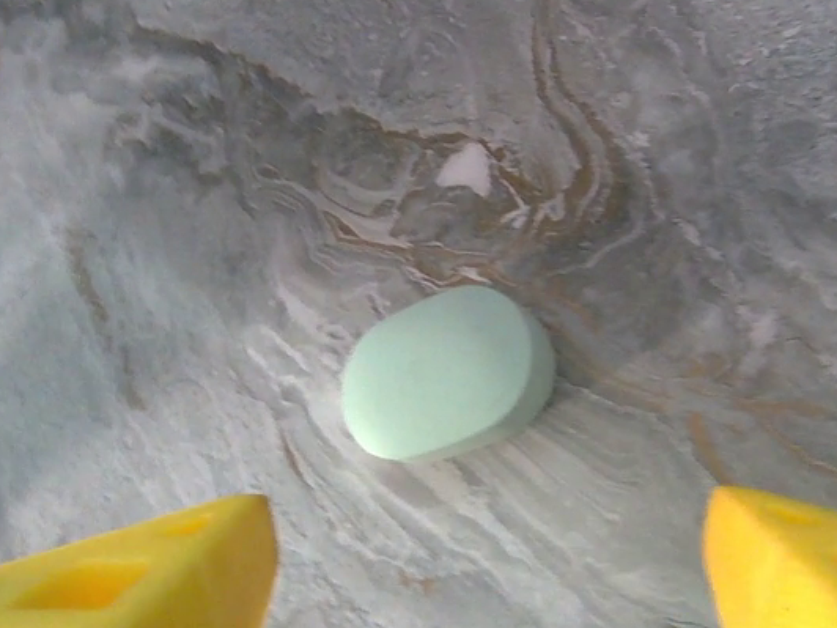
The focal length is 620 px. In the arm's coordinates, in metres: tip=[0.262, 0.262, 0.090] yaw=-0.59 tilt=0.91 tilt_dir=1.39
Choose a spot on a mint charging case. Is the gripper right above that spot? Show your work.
Mint charging case: pixel (447, 370)
Going straight down, the gripper lands at: (622, 521)
Error right in the picture ≈ -0.037 m
Error up in the picture ≈ 0.039 m
Picture right, in the arm's axes = (cos(yaw), sin(yaw)) = (cos(-0.59), sin(-0.59)) = (0.831, -0.556)
Picture up, in the arm's axes = (-sin(yaw), cos(yaw)) = (0.556, 0.831)
Move = error right × picture right + error up × picture up = -0.037 × (0.831, -0.556) + 0.039 × (0.556, 0.831) = (-0.009, 0.053) m
Goal = tip + move = (0.262, 0.262) + (-0.009, 0.053) = (0.253, 0.315) m
Length of the move = √((-0.009)² + 0.053²) = 0.054 m
Lined up (within 0.02 m)? 0.054 ≥ 0.02, so no
